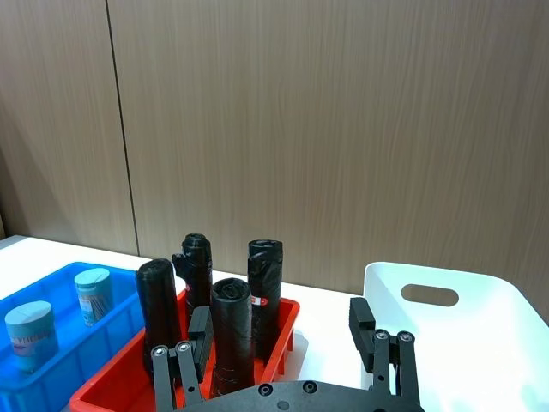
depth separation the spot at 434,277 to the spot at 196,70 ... 4.5 inches.
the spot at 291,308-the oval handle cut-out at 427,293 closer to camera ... The spot at 291,308.
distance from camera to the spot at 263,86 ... 22.5 inches.
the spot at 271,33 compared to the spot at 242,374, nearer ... The spot at 242,374.
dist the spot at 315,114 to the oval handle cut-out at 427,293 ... 14.5 inches.
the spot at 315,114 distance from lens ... 22.0 inches.
